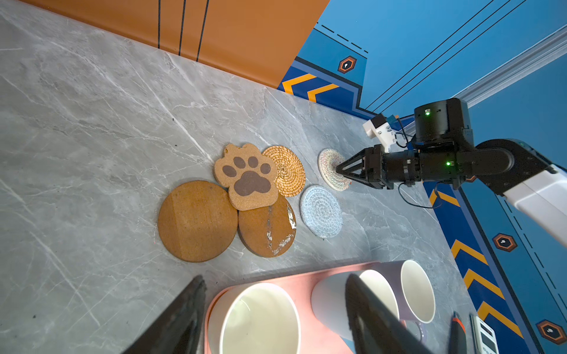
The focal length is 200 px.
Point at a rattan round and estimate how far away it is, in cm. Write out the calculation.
Position in the image: (288, 170)
Opposite edges: (276, 145), (297, 194)
Span in pixels = sqrt((297 - 276)^2 + (194 - 145)^2) = 53 px
Physical span ≈ 10.7 cm
Distance from the camera = focal length * physical span / span in pixels = 200 * 10.7 / 53 = 40.4 cm
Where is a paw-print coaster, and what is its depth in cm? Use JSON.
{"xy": [245, 178], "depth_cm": 34.6}
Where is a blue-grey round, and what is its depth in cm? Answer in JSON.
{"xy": [322, 211], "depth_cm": 41.2}
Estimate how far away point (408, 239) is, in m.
0.528
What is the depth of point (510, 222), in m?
0.566
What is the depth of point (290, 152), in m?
0.435
